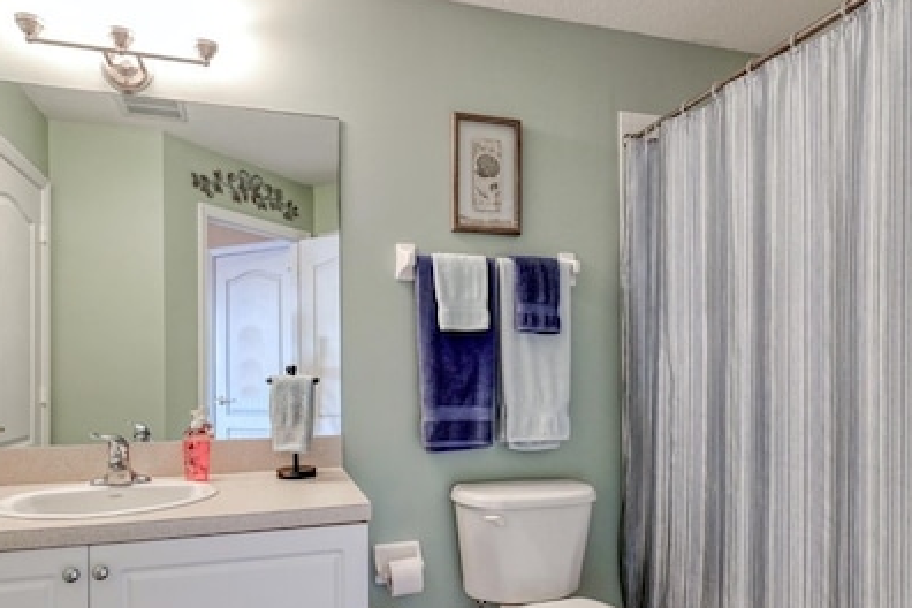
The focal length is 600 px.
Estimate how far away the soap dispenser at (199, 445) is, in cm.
177.2
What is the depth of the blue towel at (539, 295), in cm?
204.9
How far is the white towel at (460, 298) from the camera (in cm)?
197.9
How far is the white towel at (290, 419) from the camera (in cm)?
177.6
